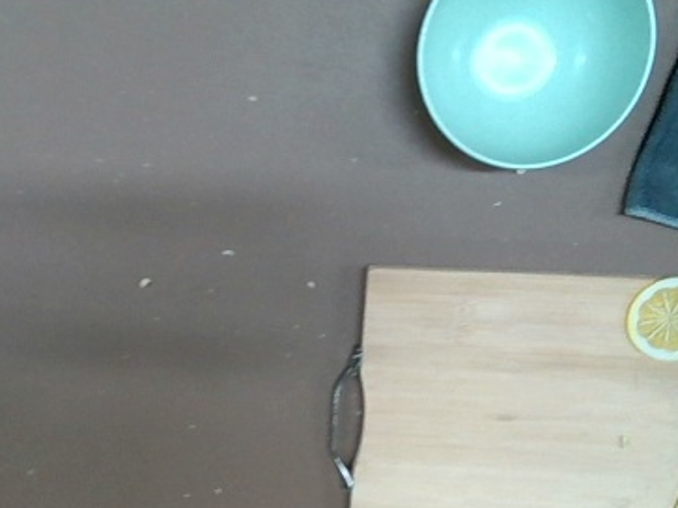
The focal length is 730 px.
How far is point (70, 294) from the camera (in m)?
0.548
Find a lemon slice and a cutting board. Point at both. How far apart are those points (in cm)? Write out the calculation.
Lemon slice: pixel (673, 314), depth ≈ 48.9 cm
Cutting board: pixel (527, 443), depth ≈ 52.8 cm
Gap in the image plane ≈ 12.6 cm
Depth gap = 52.8 - 48.9 = 3.9 cm
Distance = √(gap in the image plane² + depth gap²) = √(12.6² + 3.9²) = 13.2 cm
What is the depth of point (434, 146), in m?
0.489
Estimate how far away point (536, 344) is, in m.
0.507
